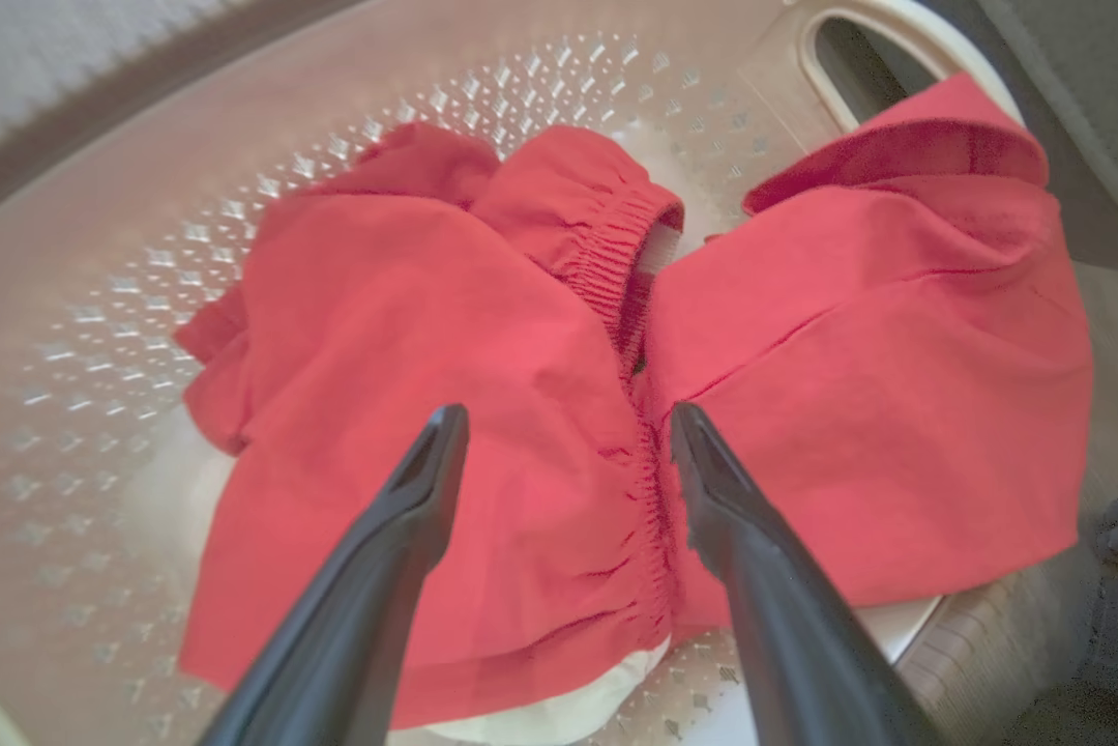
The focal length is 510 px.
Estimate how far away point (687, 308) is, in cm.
16.4
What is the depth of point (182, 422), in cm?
17.5
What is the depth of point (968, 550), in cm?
13.2
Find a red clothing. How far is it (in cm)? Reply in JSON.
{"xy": [864, 327], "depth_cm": 13.7}
